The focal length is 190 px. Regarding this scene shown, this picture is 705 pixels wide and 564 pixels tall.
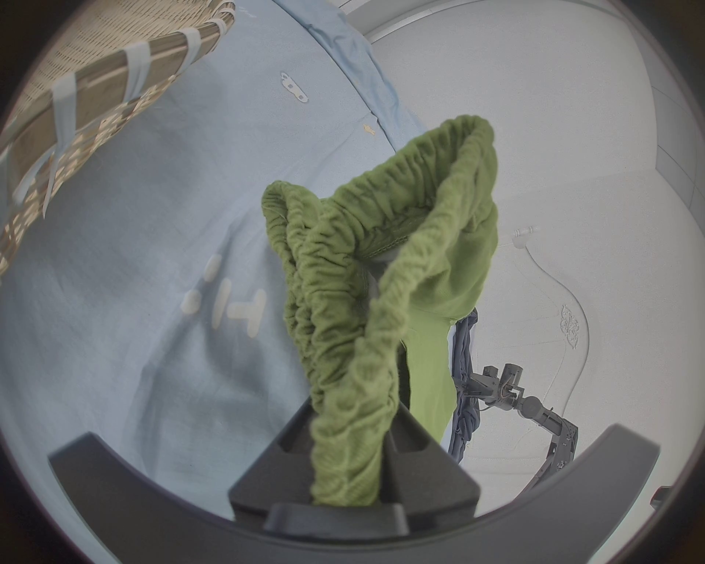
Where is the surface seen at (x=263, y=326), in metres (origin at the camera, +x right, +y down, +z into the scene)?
(-0.053, 0.026, 0.106)

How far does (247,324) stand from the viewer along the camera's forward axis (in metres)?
0.099

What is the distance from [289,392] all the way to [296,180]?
16.2 centimetres

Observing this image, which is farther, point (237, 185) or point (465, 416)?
point (465, 416)

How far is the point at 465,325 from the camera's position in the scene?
58.4cm

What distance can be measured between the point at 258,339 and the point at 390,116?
56.6cm

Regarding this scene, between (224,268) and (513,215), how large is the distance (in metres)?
1.761

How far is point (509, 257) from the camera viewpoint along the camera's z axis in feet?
3.284

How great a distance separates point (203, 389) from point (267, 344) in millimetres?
44

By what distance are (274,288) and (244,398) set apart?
0.068m

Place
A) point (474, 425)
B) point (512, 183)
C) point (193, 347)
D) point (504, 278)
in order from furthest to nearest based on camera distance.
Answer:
point (512, 183) → point (504, 278) → point (474, 425) → point (193, 347)

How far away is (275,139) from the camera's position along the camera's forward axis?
132 mm

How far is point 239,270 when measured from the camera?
0.100 m

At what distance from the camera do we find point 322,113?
19.6 cm

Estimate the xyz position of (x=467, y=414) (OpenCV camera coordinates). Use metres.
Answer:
(0.380, 0.434, 0.486)

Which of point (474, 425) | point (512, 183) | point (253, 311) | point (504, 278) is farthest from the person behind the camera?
point (512, 183)

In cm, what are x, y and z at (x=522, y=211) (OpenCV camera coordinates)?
(131.9, -54.9, 111.1)

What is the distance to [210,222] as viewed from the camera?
0.289 feet

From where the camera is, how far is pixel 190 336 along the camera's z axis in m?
0.073

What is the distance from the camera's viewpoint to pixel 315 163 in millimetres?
170

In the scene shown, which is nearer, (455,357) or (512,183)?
(455,357)

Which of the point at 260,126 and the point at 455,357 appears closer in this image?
the point at 260,126

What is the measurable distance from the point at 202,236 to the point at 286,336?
79 mm
